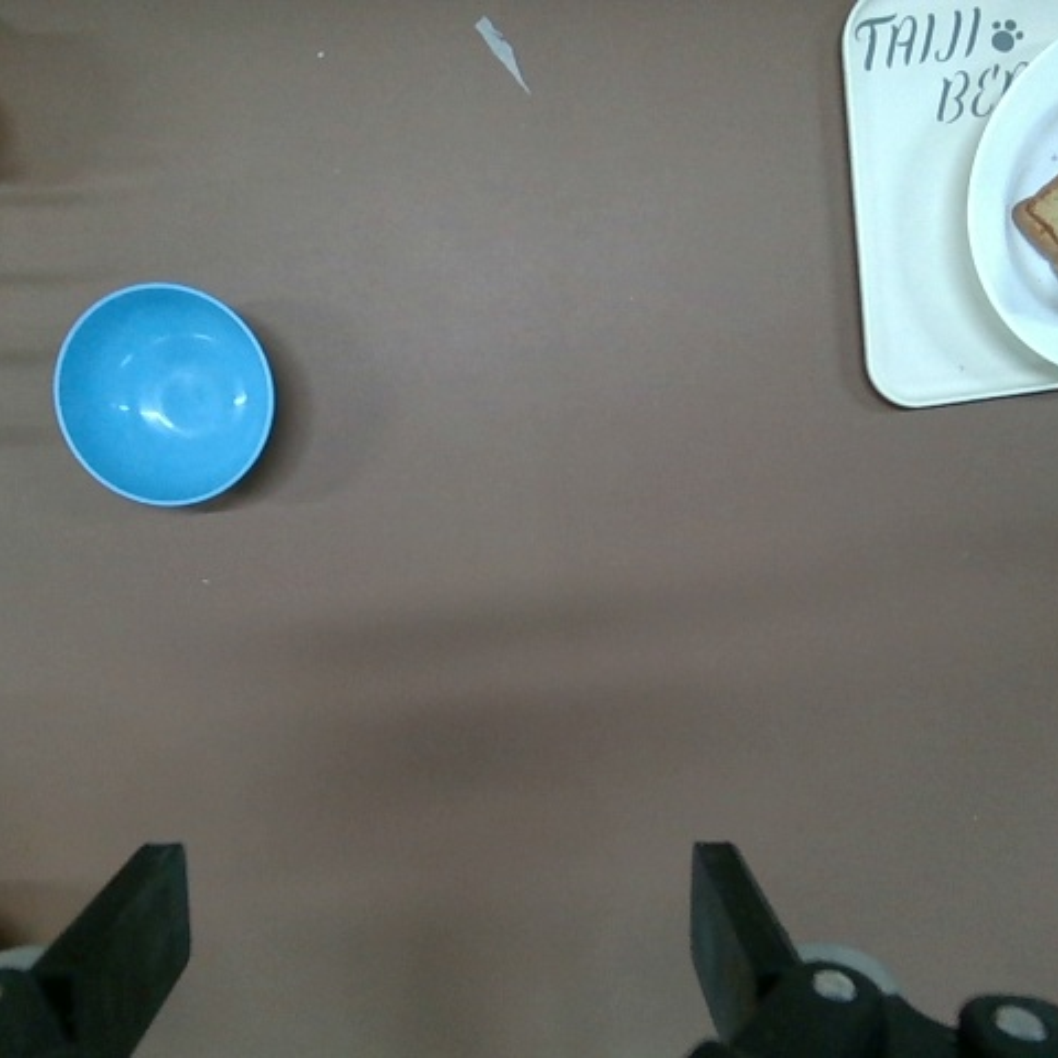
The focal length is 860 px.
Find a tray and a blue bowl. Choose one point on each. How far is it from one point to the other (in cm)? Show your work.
Tray: at (926, 67), depth ≈ 54.9 cm
Blue bowl: at (164, 384), depth ≈ 56.1 cm
Offset in the image plane ≈ 53.9 cm
Depth offset = 56.1 − 54.9 = 1.2 cm
Distance = √(offset in the image plane² + depth offset²) = √(53.9² + 1.2²) = 53.9 cm
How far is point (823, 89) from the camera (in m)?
0.549
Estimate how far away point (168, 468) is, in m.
0.562
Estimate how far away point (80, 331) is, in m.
0.518
